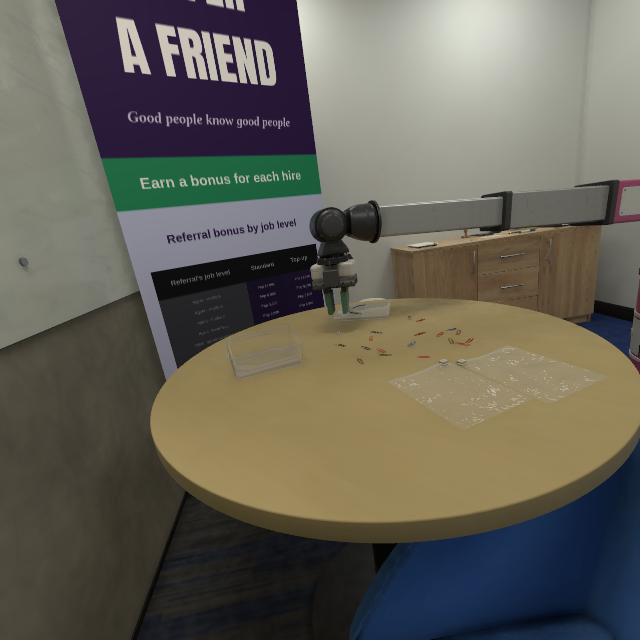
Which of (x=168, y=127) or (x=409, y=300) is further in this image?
(x=168, y=127)

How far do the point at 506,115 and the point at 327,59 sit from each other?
1388 mm

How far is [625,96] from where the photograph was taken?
2219 millimetres

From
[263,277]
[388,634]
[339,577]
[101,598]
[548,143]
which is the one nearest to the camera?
[388,634]

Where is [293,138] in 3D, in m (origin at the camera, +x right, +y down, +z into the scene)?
(-0.109, -0.744, 1.349)

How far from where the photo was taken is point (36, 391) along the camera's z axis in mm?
695

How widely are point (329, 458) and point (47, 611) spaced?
2.386 ft

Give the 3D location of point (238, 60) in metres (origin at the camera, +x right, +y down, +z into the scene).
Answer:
(-0.295, -0.939, 1.191)

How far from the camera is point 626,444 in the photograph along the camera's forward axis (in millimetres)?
327

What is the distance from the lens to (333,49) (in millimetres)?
2234

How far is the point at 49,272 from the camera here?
0.779m

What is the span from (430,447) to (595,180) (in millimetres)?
3176

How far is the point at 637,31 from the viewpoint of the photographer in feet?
6.854

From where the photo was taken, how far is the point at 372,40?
224.6 centimetres

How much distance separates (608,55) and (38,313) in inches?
139.79

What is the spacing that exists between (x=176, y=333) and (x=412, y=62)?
2452 mm

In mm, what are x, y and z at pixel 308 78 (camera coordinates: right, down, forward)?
(-79, -1659, 2261)

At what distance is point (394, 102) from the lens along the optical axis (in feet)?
7.745

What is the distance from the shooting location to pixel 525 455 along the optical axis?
32.9 centimetres

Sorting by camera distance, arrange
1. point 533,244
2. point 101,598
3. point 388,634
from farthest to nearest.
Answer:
point 533,244
point 101,598
point 388,634

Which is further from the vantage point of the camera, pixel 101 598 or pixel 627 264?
pixel 627 264

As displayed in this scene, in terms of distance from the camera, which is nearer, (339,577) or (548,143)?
(339,577)

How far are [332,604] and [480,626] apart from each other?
0.589m
